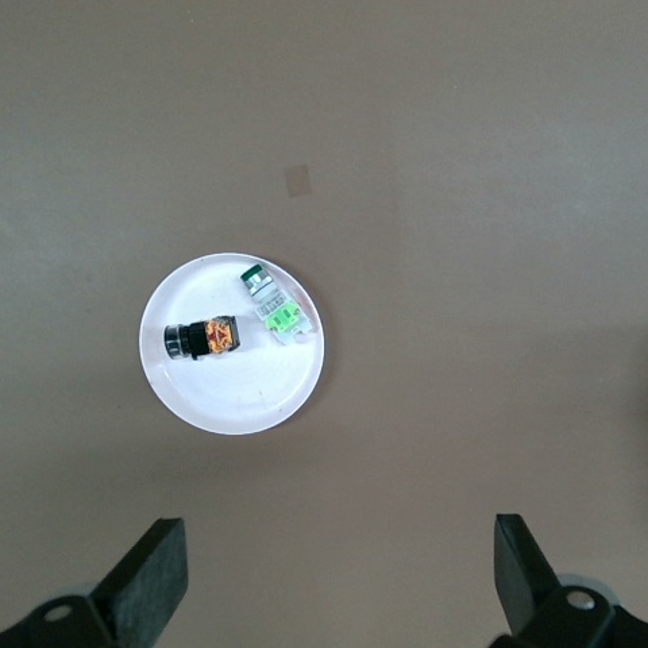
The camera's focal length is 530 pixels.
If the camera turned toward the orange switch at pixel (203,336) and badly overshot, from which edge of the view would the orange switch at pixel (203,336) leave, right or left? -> right
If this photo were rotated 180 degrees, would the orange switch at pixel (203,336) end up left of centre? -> no
